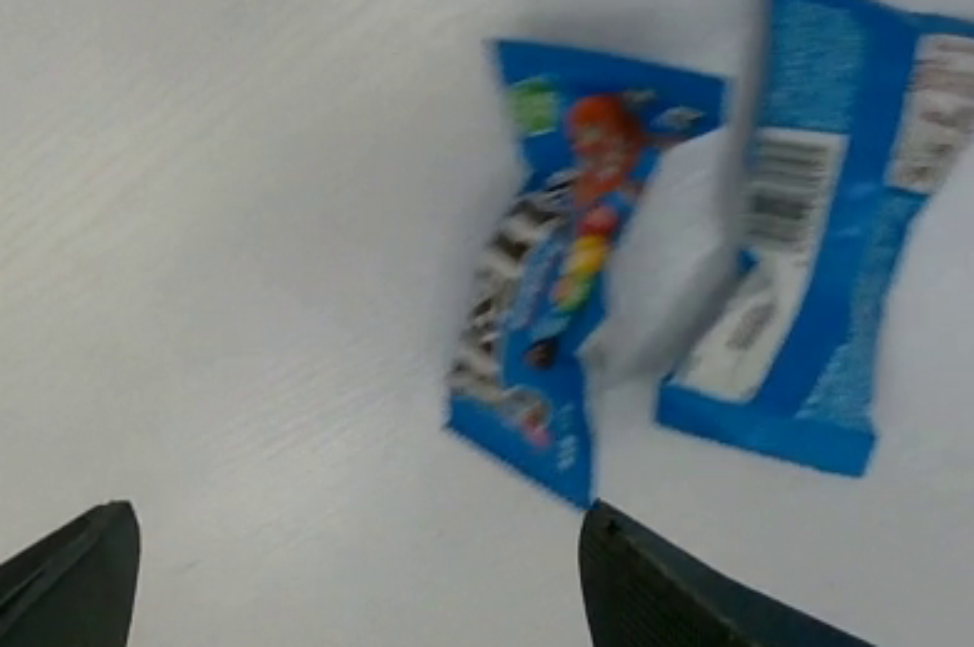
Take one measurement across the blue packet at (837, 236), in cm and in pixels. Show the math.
Physical size ≈ 12.3 cm
Edge pixels: (777, 457), (899, 10)
Size in pixels = √((899 - 777)² + (457 - 10)²) = 463 px
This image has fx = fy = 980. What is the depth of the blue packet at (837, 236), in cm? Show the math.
Depth = focal length · physical size / size in pixels = 980 · 12.3 / 463 = 26.0 cm
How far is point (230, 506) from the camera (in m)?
0.346
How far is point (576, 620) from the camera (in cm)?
34.6
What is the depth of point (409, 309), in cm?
30.7
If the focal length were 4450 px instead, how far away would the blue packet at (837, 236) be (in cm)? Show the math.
Depth = focal length · physical size / size in pixels = 4450 · 12.3 / 463 = 118.2 cm
